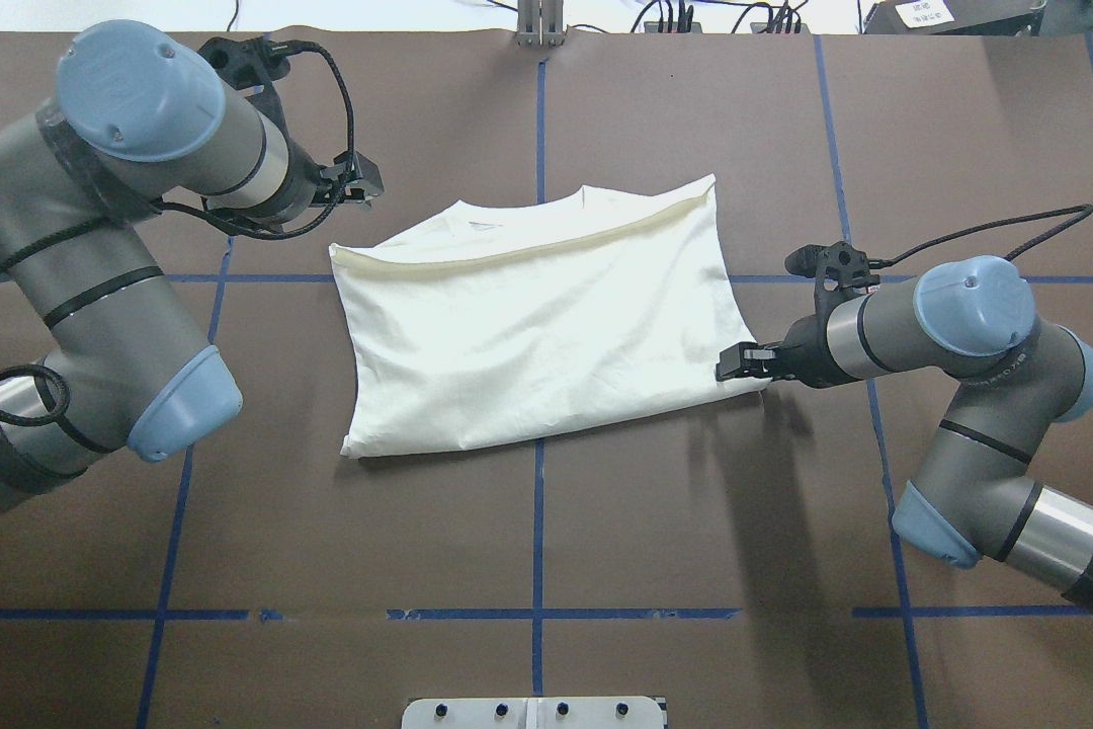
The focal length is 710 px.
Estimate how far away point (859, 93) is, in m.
1.005
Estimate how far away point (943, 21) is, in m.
1.091
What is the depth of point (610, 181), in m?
0.947
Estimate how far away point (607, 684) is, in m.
0.731
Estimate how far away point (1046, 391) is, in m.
0.576
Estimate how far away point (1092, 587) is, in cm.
54.4
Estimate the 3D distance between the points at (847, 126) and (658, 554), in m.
0.647
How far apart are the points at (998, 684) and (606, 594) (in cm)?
41.6
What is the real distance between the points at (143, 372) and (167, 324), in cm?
3.3
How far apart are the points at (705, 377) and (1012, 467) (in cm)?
32.3
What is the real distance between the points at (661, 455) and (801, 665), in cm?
26.2
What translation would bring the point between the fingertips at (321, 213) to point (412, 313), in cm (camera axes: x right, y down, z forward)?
6.1, 9.0, 14.8
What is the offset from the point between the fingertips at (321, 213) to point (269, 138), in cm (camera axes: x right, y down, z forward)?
3.3, -0.9, -20.8
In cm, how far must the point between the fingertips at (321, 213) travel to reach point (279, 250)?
22.7
